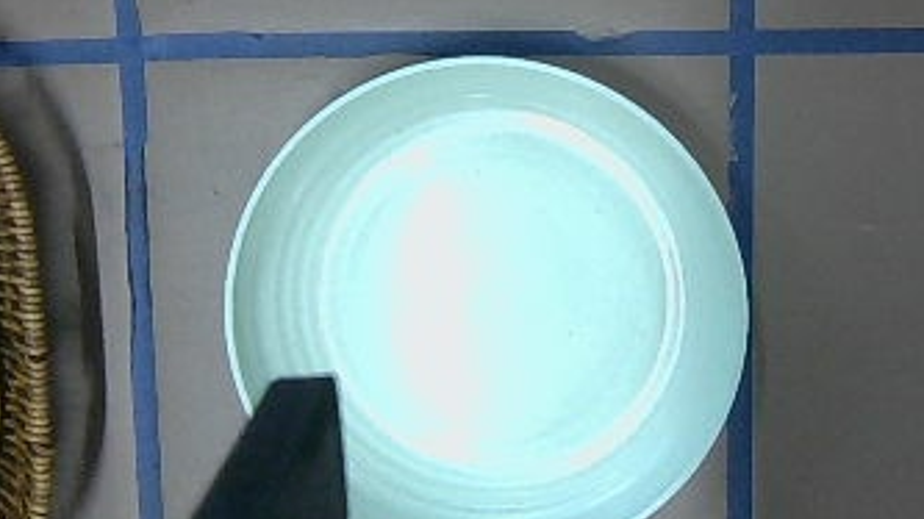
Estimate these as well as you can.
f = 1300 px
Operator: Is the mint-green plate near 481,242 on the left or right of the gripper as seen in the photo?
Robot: left
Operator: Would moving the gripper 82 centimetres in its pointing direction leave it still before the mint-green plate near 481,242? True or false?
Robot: False.
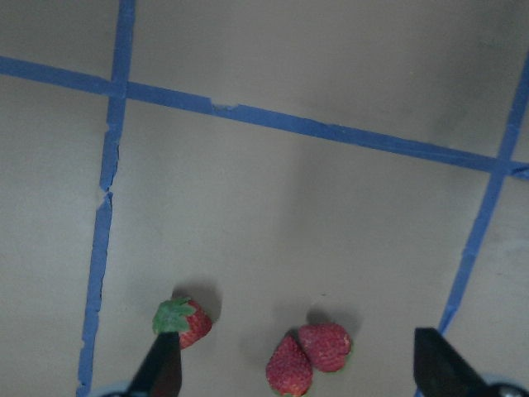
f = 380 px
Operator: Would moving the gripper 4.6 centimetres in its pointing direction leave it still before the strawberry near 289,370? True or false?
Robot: True.
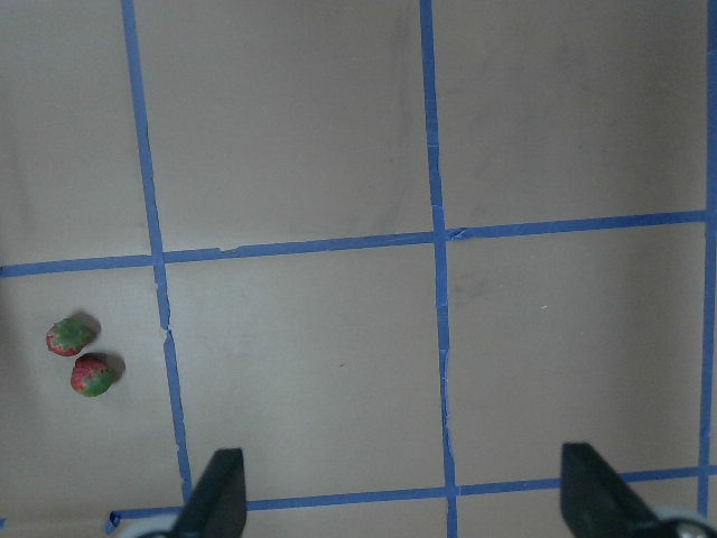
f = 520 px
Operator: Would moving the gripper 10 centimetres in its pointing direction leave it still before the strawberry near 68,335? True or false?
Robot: True.
